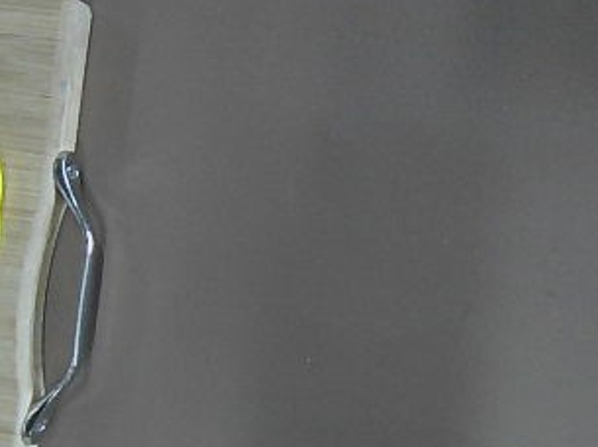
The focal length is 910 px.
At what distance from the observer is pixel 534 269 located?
1.153 ft

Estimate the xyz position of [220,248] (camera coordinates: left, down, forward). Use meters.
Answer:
(0.032, 0.010, 0.381)

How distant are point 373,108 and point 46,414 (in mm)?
189

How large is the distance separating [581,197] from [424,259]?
0.07 m

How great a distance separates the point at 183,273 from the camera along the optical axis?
0.38m

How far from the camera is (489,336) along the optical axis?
35.5 cm

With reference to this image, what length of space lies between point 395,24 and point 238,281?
12.2 cm

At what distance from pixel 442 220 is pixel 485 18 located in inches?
3.18

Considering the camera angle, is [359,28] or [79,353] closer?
[359,28]

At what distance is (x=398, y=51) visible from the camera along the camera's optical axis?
1.194ft

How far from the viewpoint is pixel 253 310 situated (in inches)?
14.85

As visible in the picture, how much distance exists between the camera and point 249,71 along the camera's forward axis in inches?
14.88

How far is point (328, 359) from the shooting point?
370 millimetres

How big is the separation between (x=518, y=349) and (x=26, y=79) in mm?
227

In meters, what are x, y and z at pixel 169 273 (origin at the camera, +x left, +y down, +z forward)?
(0.054, 0.021, 0.385)

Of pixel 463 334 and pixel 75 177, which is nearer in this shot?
pixel 463 334

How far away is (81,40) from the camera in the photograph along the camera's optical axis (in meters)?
0.39

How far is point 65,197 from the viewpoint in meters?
0.38

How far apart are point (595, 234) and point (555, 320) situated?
0.122 ft

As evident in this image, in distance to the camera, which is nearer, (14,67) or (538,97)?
(538,97)

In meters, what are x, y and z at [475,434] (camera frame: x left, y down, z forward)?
(-0.071, 0.085, 0.356)
